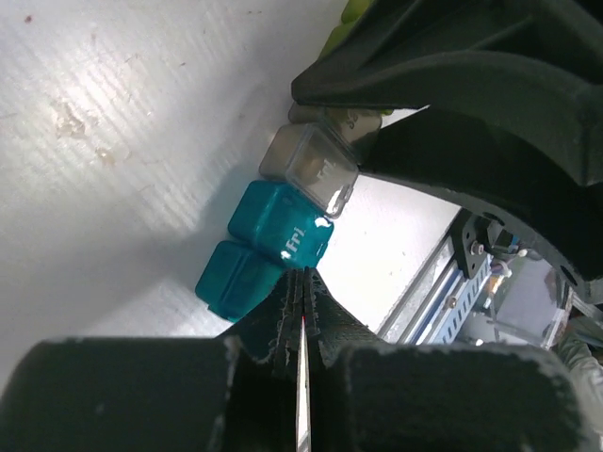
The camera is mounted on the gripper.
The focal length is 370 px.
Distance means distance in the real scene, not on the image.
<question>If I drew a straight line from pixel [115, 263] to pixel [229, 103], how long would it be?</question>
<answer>Best guess: 74 mm.</answer>
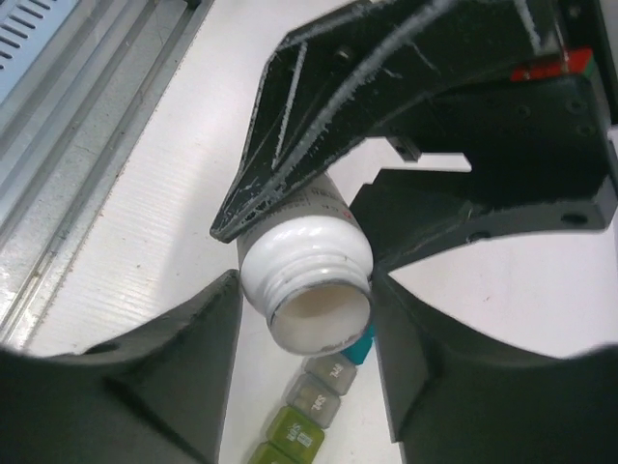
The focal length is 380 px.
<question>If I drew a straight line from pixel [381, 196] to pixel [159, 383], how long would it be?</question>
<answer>Best guess: 135 mm.</answer>
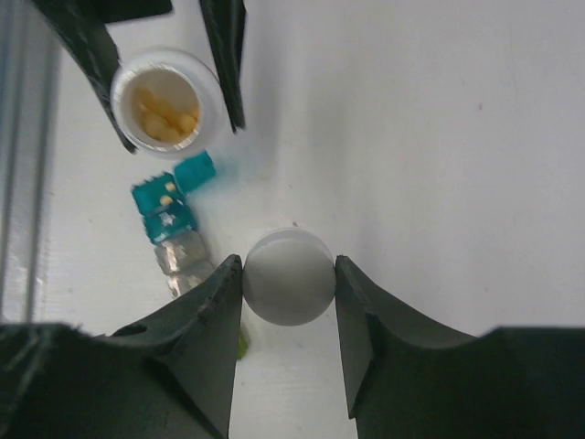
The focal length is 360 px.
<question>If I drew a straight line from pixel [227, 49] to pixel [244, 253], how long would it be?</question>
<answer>Best guess: 186 mm.</answer>
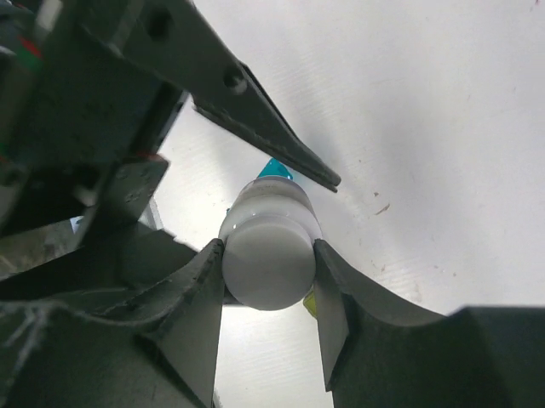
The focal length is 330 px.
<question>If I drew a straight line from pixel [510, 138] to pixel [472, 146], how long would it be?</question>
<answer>Best guess: 31 mm.</answer>
